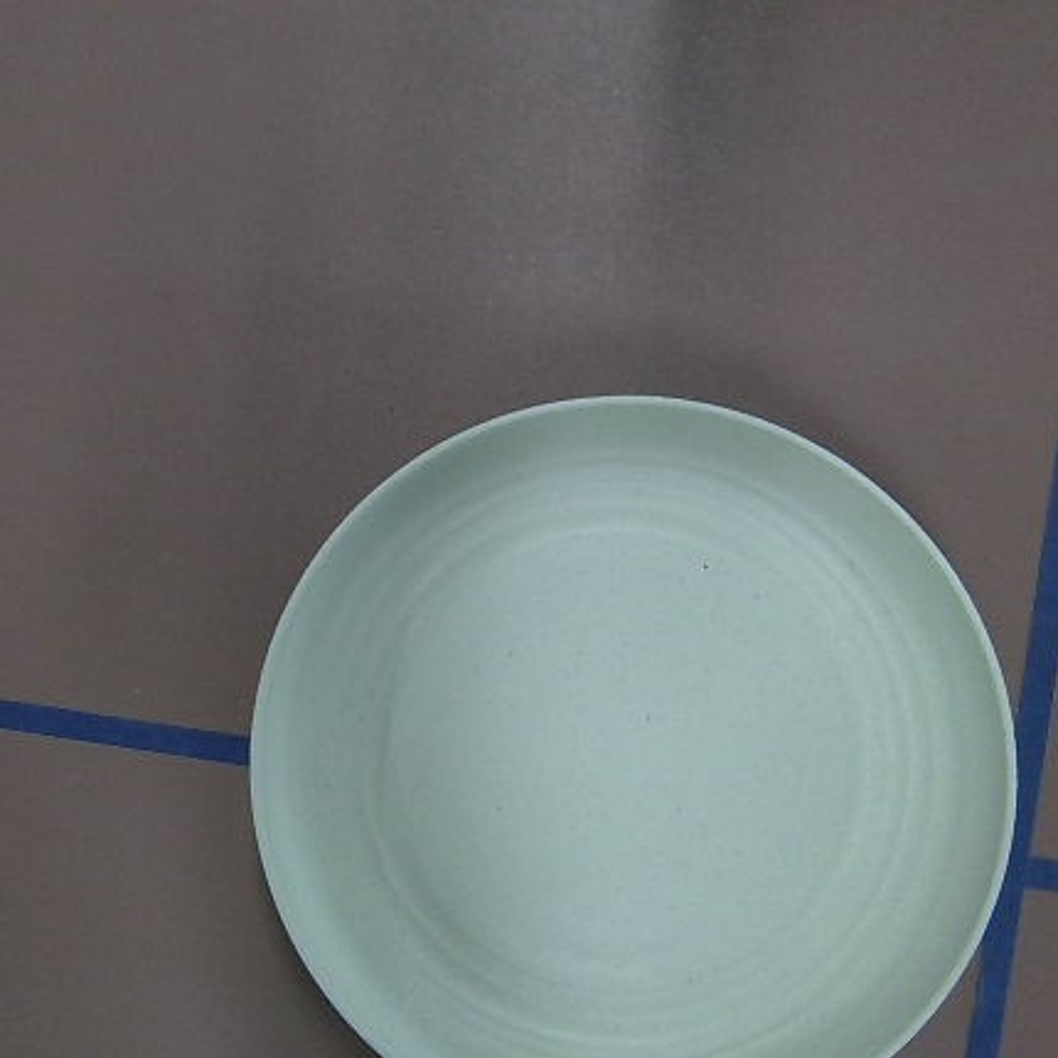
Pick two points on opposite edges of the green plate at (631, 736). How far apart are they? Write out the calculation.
Real size ~ 23.3 cm
Edges: (252, 772), (1012, 772)
Size in pixels = 1012 - 252 = 760 px
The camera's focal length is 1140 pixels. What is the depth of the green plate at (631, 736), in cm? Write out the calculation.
Depth = focal length * real size / size in pixels = 1140 * 23.3 / 760 = 35.0 cm
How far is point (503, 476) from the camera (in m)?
0.364
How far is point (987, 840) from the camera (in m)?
0.345
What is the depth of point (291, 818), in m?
0.364
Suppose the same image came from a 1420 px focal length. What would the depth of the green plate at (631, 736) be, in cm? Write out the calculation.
Depth = focal length * real size / size in pixels = 1420 * 23.3 / 760 = 43.5 cm
